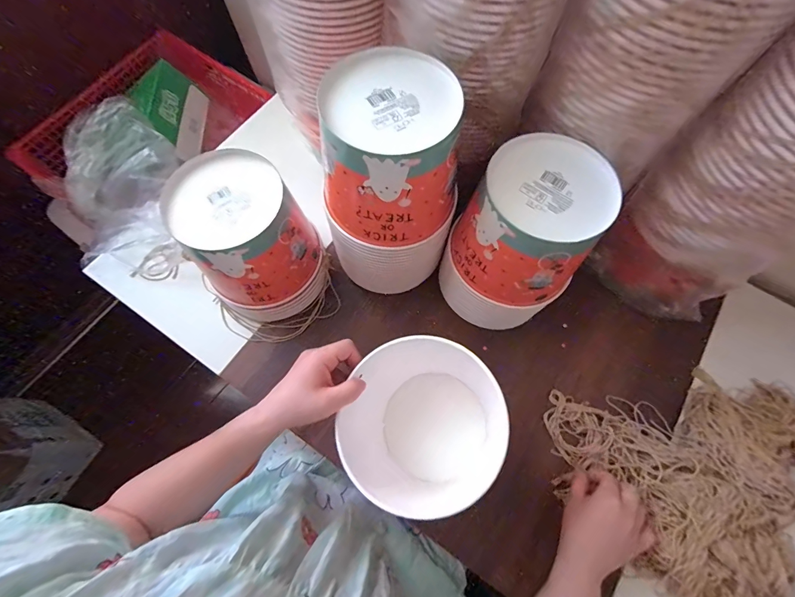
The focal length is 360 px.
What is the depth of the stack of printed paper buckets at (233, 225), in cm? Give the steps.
Endpoints: (190, 158), (301, 312)
Physical span ≈ 24.4 cm
Apparent span = √((301 − 190)² + (312 − 158)²) = 190 px
Depth = focal length × physical span / apparent span = 360 × 24.4 / 190 = 46.2 cm
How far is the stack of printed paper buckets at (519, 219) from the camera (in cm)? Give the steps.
Endpoints: (585, 143), (461, 317)
Physical span ≈ 27.0 cm
Apparent span = √((585 − 461)² + (317 − 143)²) = 214 px
Depth = focal length × physical span / apparent span = 360 × 27.0 / 214 = 45.4 cm
